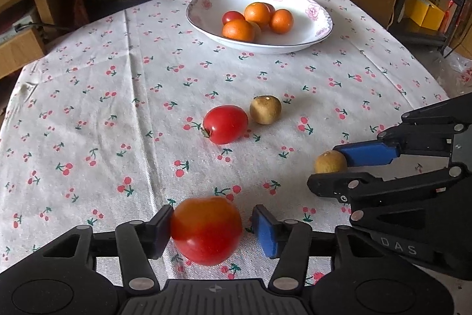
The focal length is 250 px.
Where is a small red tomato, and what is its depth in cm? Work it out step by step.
Location: (225, 123)
Edges: (202, 124), (247, 124)
Size in the image = 247 − 202 = 45 px
Actual size ≈ 3.5 cm
Distance from the camera = focal length × actual size ÷ size in the image = 250 × 3.5 ÷ 45 = 19.4 cm
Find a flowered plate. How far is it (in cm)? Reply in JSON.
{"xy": [312, 21], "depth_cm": 27.8}
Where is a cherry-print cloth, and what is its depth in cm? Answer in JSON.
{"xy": [102, 141], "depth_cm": 20.6}
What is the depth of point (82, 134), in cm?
21.2
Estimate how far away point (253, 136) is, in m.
0.205
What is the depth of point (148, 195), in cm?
17.9
